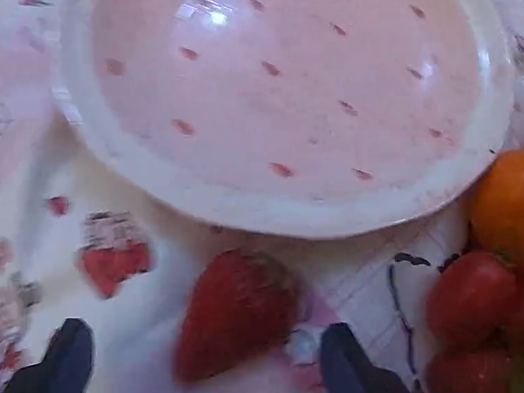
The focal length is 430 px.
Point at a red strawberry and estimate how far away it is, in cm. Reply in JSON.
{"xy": [242, 311], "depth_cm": 11.8}
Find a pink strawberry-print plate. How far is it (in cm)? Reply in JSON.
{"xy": [280, 58], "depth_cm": 17.5}
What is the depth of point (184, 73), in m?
0.175
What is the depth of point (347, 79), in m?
0.170
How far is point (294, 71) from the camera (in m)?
0.173
